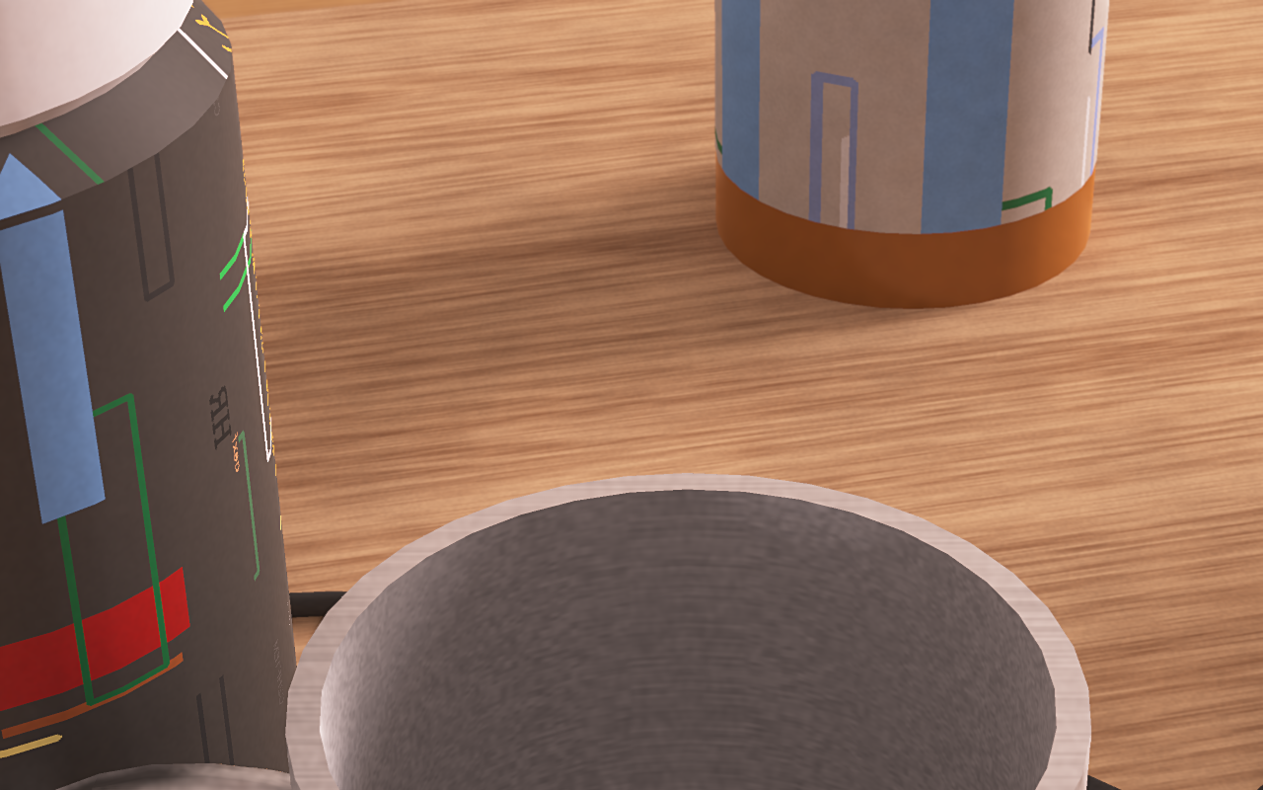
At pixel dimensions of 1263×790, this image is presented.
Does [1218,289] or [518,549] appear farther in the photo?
[1218,289]

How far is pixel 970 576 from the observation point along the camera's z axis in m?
0.25

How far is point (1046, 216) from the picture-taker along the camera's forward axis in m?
0.47

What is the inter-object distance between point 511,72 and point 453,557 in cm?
31.0

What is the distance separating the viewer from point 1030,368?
17.58 inches

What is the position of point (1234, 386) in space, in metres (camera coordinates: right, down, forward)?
(0.101, -0.001, 0.440)

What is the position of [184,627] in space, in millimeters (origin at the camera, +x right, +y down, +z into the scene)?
(-44, 23, 257)

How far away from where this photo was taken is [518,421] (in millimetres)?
435

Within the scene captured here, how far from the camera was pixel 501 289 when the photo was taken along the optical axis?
1.555ft

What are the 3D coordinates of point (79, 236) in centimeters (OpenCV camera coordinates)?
(-4.8, -1.4, 23.0)

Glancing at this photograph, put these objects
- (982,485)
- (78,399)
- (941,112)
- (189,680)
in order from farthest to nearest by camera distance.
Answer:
(941,112)
(982,485)
(189,680)
(78,399)

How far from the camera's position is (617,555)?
266mm

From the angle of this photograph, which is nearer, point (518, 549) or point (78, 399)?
point (78, 399)

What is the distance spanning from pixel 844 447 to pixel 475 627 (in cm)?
17.2

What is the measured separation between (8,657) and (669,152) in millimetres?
293

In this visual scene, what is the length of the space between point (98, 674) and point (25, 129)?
5.5cm

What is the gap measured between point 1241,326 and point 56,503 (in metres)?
0.27

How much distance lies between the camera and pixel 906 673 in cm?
26.4

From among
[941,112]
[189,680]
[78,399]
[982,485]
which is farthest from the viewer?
[941,112]

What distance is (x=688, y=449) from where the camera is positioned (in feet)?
1.40

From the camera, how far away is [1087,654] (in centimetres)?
37.8

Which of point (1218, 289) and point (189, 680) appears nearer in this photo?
point (189, 680)

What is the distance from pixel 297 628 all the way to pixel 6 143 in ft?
0.56
